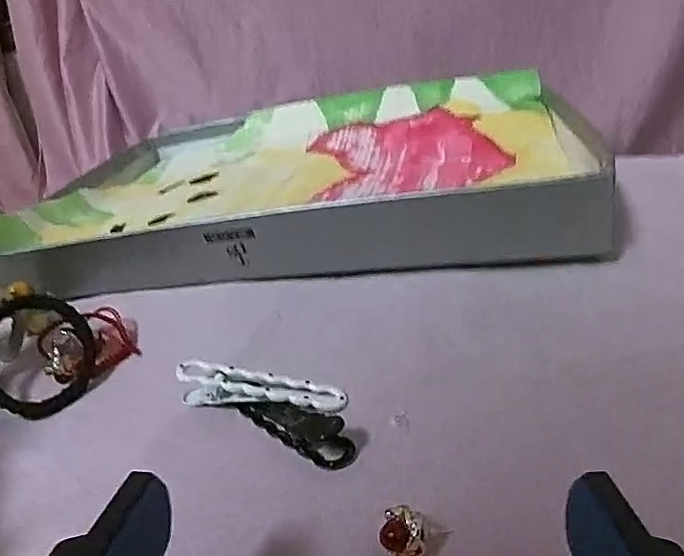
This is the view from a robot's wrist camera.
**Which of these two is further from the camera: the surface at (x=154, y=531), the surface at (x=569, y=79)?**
surface at (x=569, y=79)

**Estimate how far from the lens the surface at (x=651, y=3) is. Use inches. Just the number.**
34.6

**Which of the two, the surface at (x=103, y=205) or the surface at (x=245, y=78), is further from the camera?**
surface at (x=245, y=78)

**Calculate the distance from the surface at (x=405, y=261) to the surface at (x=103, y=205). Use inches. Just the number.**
11.0

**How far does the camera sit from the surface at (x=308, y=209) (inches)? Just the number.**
9.4

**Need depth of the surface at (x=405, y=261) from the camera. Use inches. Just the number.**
9.7

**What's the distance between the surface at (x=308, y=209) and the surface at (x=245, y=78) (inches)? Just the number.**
34.6

